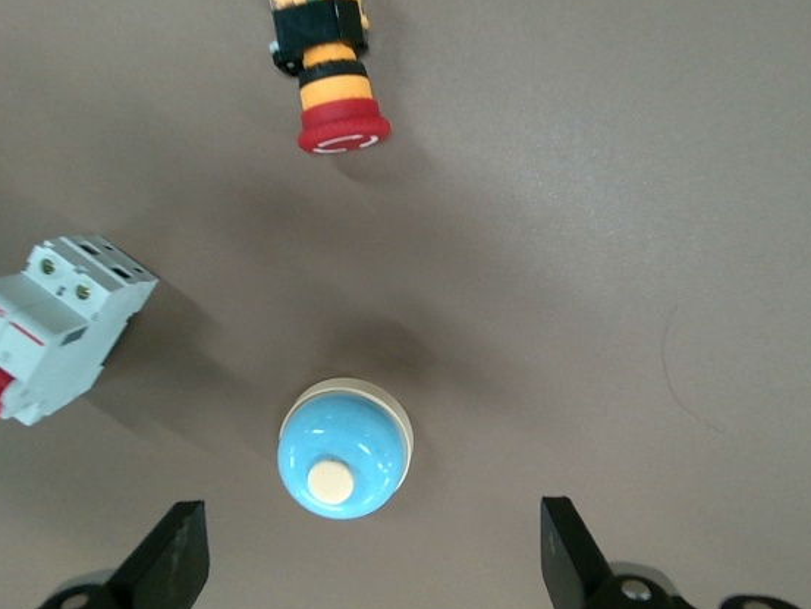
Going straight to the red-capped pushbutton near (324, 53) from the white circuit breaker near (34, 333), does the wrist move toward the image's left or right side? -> right
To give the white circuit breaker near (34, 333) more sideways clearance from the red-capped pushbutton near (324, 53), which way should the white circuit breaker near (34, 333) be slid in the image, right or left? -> left
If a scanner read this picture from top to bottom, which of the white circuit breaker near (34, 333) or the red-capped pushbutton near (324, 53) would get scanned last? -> the white circuit breaker
